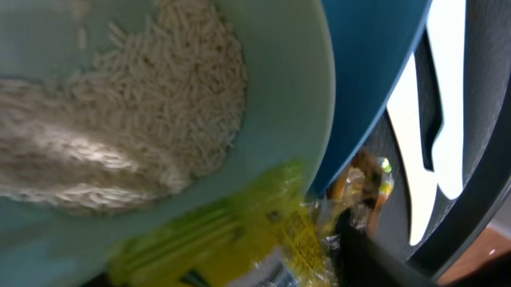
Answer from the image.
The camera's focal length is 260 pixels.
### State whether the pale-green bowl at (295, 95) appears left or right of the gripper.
To line up with the pale-green bowl at (295, 95), the gripper must shift right.

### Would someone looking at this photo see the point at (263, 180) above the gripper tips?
Yes.

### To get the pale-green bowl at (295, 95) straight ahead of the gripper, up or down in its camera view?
For the jaws to point directly at the pale-green bowl at (295, 95), the camera frame direction is up.

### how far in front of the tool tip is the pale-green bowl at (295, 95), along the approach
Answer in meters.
Along where the gripper points, the separation between its tips and the pale-green bowl at (295, 95) is 0.011 m.

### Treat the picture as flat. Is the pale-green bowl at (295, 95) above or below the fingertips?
In the picture, the pale-green bowl at (295, 95) is above the fingertips.

